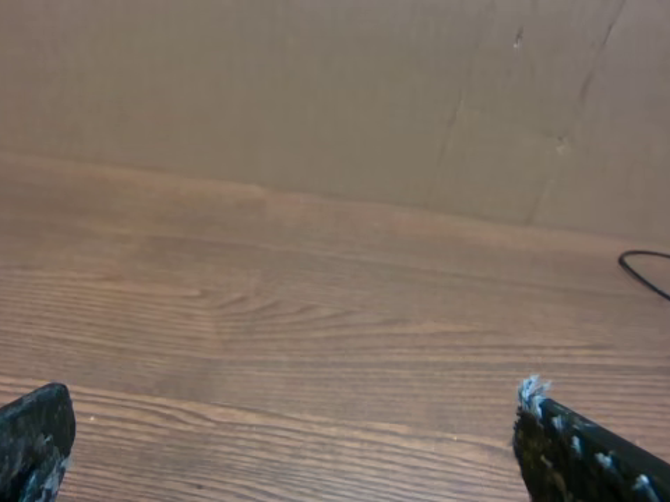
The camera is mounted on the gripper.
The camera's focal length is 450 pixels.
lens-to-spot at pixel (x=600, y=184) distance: 0.63 m.
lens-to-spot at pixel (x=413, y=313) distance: 0.42 m.
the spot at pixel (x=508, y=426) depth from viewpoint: 0.32 m.
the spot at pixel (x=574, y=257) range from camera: 0.58 m.
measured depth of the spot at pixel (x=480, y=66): 0.55 m.
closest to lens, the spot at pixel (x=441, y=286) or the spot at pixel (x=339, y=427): The spot at pixel (x=339, y=427).
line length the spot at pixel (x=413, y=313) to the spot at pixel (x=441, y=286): 0.06 m.
